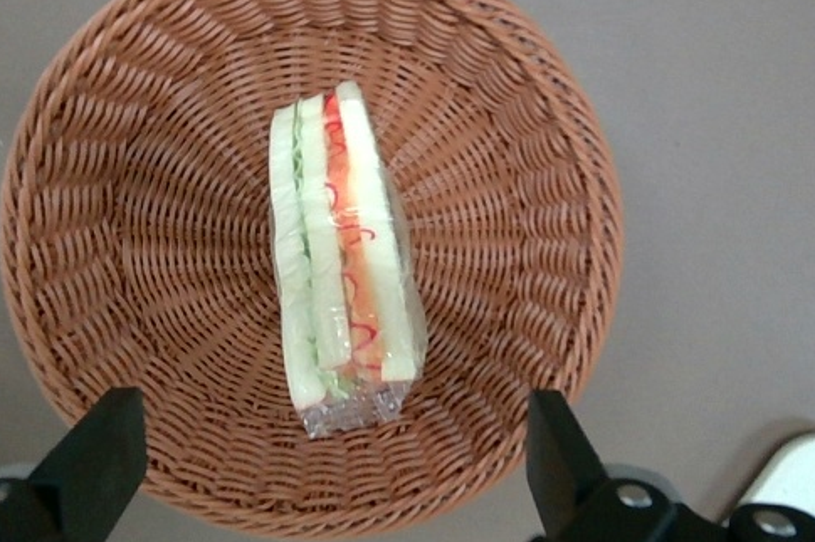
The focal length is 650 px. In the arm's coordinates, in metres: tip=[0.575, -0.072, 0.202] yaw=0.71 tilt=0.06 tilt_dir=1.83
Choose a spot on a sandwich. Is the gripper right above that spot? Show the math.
Sandwich: pixel (341, 257)
Going straight down, the gripper lands at: (349, 305)
Offset right in the image ≈ -0.003 m
Offset up in the image ≈ 0.016 m
Image right, in the arm's axes = (cos(yaw), sin(yaw)) = (cos(0.71), sin(0.71)) = (0.758, 0.652)
Image up, in the arm's axes = (-sin(yaw), cos(yaw)) = (-0.652, 0.758)
Move = offset right × image right + offset up × image up = -0.003 × (0.758, 0.652) + 0.016 × (-0.652, 0.758) = (-0.013, 0.010) m
Goal = tip + move = (0.575, -0.072) + (-0.013, 0.010) = (0.562, -0.062) m
Distance to move = √((-0.013)² + 0.010²) = 0.016 m
Lined up (within 0.02 m)? 0.016 < 0.02, so yes
